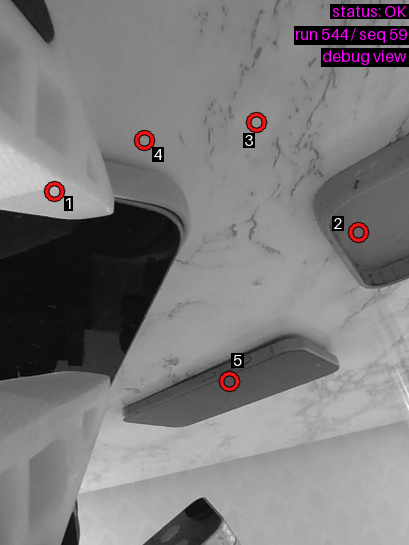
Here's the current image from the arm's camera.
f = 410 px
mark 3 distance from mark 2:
69 mm
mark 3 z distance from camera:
105 mm
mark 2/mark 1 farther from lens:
mark 2
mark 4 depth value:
104 mm
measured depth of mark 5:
246 mm
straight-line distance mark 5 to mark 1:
195 mm
